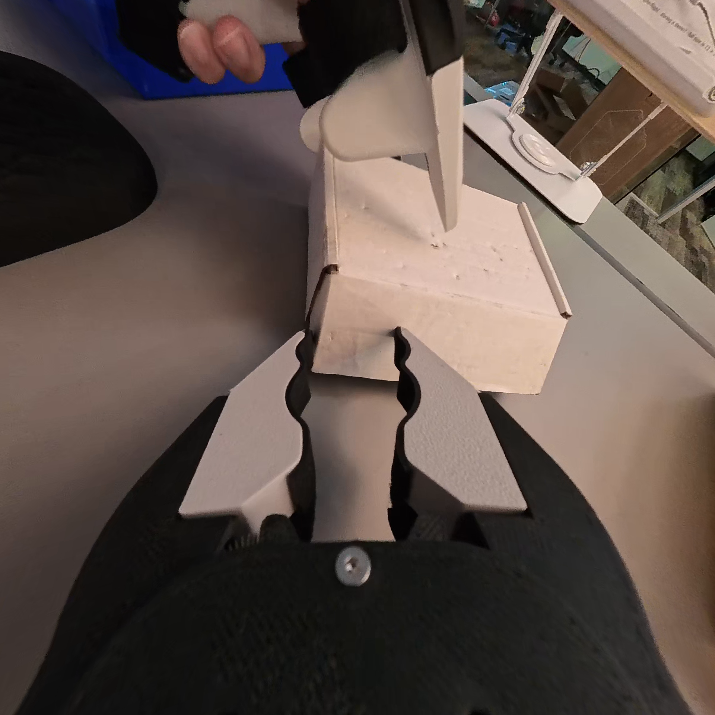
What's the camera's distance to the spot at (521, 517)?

61 millimetres

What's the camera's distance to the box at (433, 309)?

153 millimetres

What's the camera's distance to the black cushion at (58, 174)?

146 millimetres

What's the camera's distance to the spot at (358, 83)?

119 millimetres

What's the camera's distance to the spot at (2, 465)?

110 millimetres

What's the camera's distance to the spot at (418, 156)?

318 millimetres

